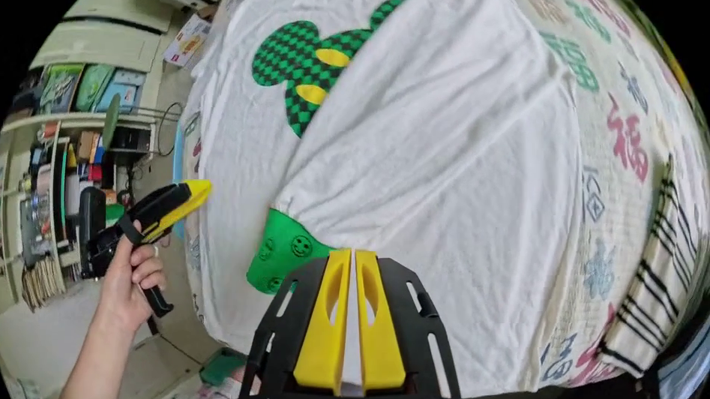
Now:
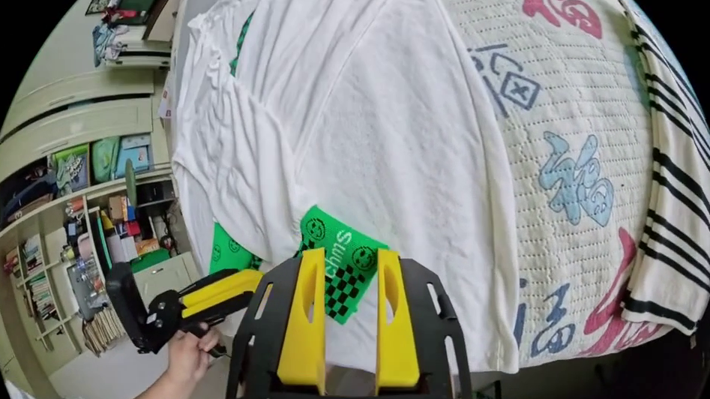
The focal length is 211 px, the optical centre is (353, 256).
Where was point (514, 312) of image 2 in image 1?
[544, 348]
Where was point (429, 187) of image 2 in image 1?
[533, 255]
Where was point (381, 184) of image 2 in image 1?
[506, 242]
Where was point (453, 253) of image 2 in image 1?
[527, 304]
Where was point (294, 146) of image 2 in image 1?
[438, 170]
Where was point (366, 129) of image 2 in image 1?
[511, 192]
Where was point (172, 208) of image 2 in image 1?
[141, 162]
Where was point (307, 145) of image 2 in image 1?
[453, 177]
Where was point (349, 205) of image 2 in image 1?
[475, 248]
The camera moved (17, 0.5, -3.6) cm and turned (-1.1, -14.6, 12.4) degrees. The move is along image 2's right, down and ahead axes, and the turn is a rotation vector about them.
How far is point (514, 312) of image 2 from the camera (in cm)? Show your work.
In image 1: (544, 348)
Lens distortion: too large to triangulate
Depth ≈ 16.4 cm
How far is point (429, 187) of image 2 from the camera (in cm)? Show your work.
In image 1: (533, 255)
Lens distortion: too large to triangulate
Depth ≈ 16.4 cm
